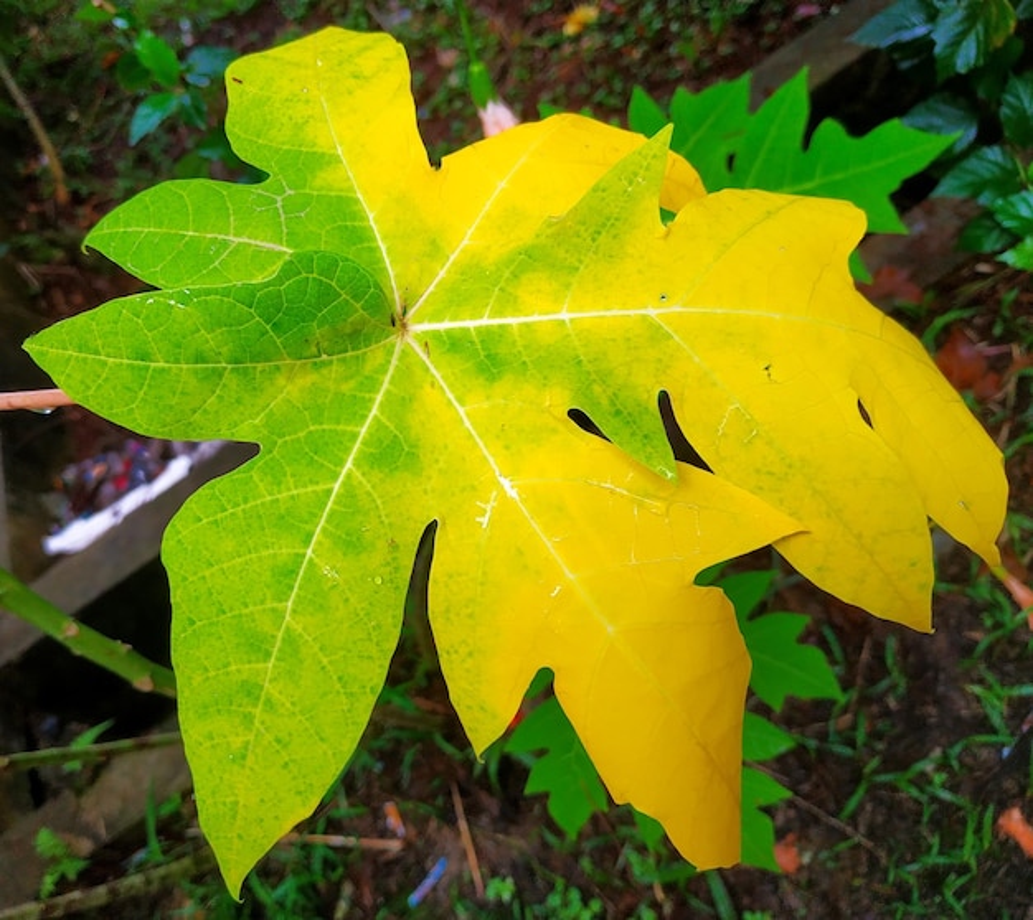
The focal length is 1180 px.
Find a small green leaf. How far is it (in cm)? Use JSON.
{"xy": [786, 152], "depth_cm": 53.7}
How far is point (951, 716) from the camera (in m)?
0.610
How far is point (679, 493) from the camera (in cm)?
35.2
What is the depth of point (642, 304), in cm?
36.0
